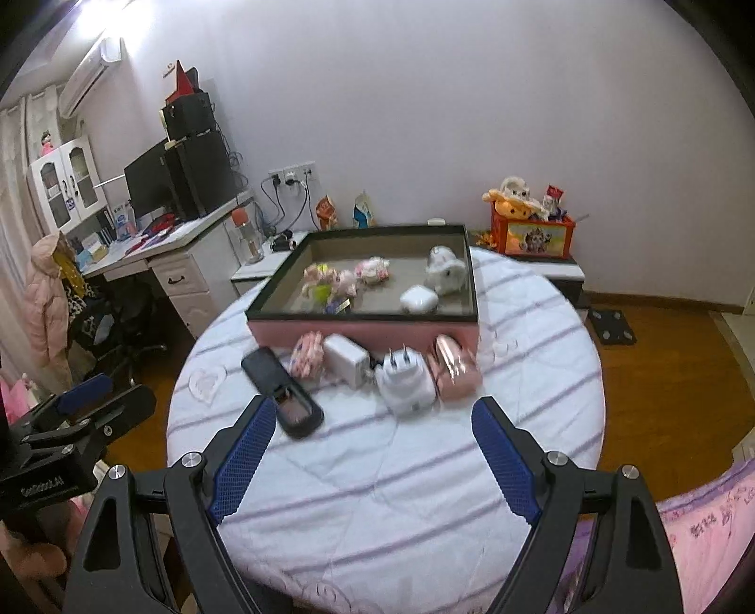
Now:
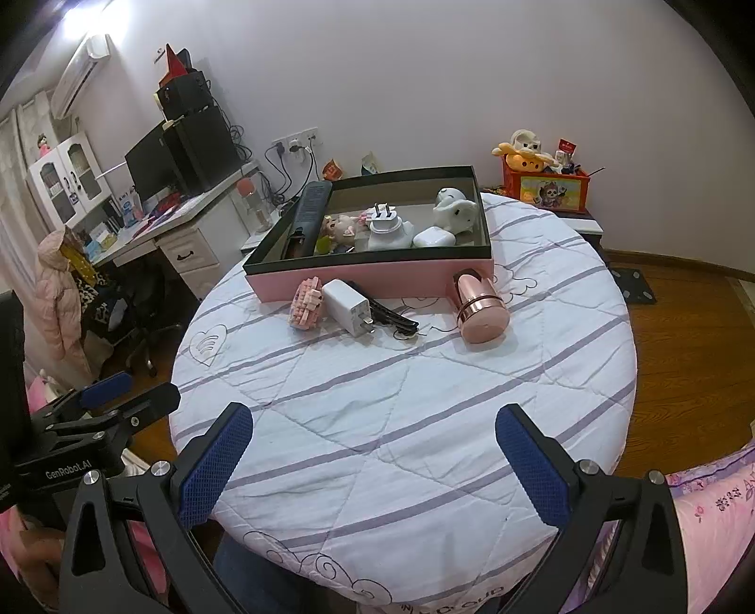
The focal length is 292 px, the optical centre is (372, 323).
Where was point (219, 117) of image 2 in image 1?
[219, 142]
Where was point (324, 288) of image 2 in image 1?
[326, 343]
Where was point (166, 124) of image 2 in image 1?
[168, 143]
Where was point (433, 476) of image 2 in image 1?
[421, 515]
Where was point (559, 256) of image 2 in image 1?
[539, 317]
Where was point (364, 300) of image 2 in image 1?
[365, 357]
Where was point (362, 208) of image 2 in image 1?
[358, 259]
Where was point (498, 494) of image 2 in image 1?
[476, 529]
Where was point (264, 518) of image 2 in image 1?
[269, 550]
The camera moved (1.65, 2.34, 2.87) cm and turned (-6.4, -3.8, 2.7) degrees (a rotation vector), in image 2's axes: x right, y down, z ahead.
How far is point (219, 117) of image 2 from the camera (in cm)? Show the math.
Same point in image 1: (219, 142)
Lens distortion: too large to triangulate
Depth ≈ 94.1 cm
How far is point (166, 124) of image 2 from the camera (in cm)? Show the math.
Same point in image 1: (168, 143)
Lens distortion: too large to triangulate
Depth ≈ 76.0 cm
